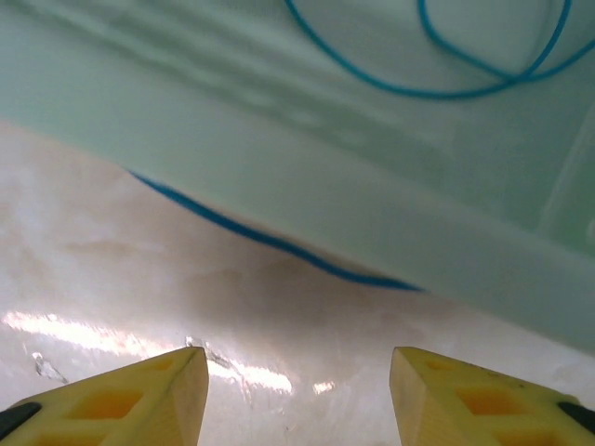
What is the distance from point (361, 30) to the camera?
0.12 meters

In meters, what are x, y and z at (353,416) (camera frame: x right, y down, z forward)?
(0.021, 0.070, 0.133)

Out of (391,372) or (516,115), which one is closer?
(391,372)

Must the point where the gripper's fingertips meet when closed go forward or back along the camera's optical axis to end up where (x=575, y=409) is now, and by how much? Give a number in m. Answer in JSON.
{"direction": "back", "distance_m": 0.031}

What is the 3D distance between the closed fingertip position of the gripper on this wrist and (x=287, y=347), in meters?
0.04

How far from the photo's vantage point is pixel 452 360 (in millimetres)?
81

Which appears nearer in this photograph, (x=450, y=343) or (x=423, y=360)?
(x=423, y=360)

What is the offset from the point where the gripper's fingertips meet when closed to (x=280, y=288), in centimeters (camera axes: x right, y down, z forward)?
(-0.7, -1.4, 3.3)

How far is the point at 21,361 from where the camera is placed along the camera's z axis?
0.12 m

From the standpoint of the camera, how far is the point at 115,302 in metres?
0.12

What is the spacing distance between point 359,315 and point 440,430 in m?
0.07

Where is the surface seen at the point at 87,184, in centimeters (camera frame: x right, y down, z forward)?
(-6.8, -1.4, 11.7)

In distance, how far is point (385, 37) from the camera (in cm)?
11.6

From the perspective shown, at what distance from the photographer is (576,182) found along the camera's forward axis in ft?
0.40

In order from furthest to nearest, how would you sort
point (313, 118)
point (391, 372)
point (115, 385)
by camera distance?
1. point (313, 118)
2. point (391, 372)
3. point (115, 385)

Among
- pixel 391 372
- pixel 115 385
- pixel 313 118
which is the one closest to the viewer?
pixel 115 385

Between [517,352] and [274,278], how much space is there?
95mm

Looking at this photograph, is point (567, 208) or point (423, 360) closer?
point (423, 360)

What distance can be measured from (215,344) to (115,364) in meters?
0.04

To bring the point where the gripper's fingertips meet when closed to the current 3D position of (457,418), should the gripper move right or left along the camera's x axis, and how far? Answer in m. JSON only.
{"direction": "right", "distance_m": 0.026}

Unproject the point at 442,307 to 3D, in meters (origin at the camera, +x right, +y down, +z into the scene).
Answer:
(0.052, 0.029, 0.131)

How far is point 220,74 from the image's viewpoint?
0.11 m

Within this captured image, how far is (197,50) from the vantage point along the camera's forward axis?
0.11 metres

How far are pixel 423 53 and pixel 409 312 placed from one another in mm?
88

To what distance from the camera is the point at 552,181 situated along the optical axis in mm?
124

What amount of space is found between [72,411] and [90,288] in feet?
0.21

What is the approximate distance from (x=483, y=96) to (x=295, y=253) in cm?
8.2
